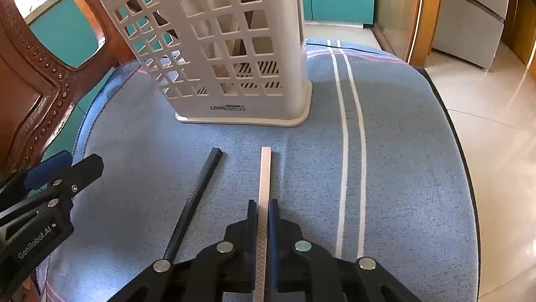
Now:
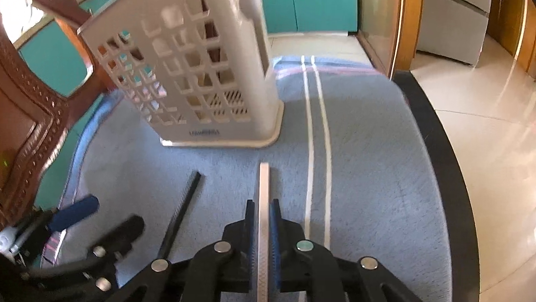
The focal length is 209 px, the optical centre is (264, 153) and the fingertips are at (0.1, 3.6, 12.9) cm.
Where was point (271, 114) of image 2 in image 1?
[302, 92]
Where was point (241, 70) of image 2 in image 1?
[280, 40]
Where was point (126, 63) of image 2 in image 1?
[147, 27]
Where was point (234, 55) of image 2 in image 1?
[275, 22]
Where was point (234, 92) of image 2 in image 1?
[268, 63]
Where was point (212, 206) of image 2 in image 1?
[234, 189]
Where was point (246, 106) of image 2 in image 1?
[280, 79]
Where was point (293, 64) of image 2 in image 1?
[318, 46]
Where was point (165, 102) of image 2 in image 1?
[187, 72]
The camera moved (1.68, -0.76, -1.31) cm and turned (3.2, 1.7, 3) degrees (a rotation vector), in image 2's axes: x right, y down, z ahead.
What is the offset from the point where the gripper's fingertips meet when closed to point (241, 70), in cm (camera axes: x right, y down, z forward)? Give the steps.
In image 1: (280, 40)
Lens distortion: too large to triangulate
Depth by eye ≈ 12.0 cm
Right of the camera ≈ -1.4 cm
Down from the camera ≈ -5.1 cm
Offset = (right, down, depth) − fingertips = (-1.4, -5.1, 12.0) − (0.1, 3.6, 12.9) = (-1.5, -8.7, -0.9) cm
Between the fingers? no
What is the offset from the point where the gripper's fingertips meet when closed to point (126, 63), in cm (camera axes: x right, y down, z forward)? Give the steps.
In image 1: (147, 27)
Lens distortion: too large to triangulate
Depth by eye ≈ 12.3 cm
Right of the camera ≈ -10.6 cm
Down from the camera ≈ -6.9 cm
Offset = (right, down, depth) − fingertips = (-10.6, -6.9, 12.3) − (0.1, 3.6, 12.9) = (-10.7, -10.5, -0.6) cm
Between the fingers? no
